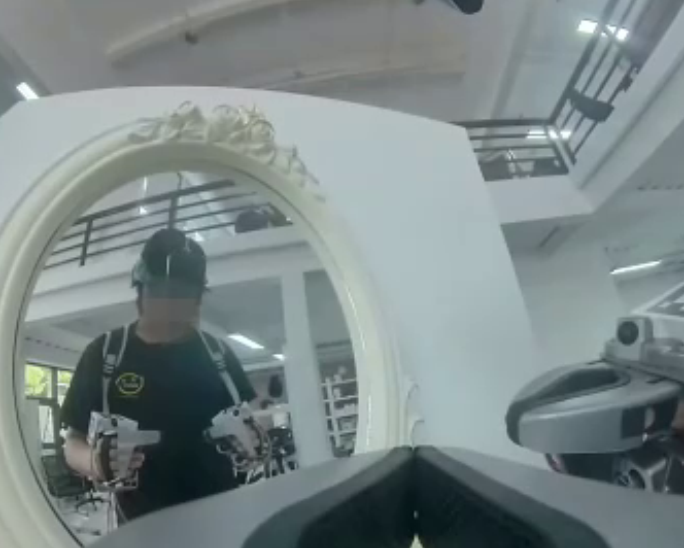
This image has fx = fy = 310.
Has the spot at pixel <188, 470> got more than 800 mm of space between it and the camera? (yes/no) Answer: no
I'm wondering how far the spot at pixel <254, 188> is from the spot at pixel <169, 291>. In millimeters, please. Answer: approx. 199 mm
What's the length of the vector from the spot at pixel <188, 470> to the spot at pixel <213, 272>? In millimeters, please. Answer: approx. 264 mm
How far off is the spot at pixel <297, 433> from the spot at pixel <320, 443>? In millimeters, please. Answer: approx. 38 mm
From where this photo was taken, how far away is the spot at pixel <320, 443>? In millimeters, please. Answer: approx. 429 mm
